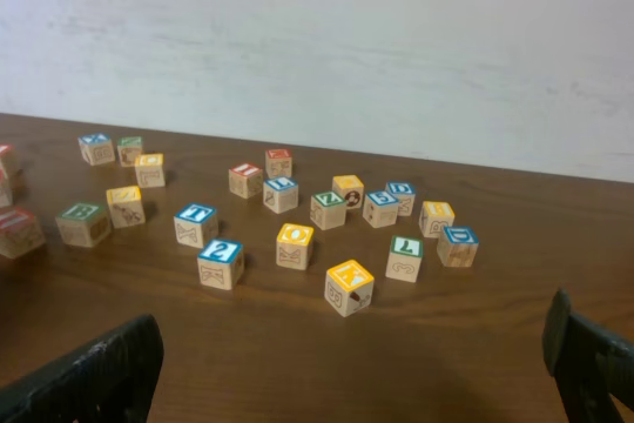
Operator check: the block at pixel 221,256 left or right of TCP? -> left
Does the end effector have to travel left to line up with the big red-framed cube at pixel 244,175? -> yes
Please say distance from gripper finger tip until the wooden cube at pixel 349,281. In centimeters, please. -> 21.6 cm
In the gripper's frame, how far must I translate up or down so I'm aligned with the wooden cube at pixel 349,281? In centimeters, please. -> down: 11.0 cm
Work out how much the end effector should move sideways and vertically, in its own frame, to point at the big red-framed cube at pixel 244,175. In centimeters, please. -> left: 12.6 cm / down: 7.8 cm
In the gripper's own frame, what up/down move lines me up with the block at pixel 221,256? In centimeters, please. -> down: 9.7 cm
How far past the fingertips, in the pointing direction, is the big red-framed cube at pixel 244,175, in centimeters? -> 35.1 cm
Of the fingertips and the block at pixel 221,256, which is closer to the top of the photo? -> the block at pixel 221,256
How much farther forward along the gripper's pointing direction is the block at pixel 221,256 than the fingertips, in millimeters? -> 202 mm
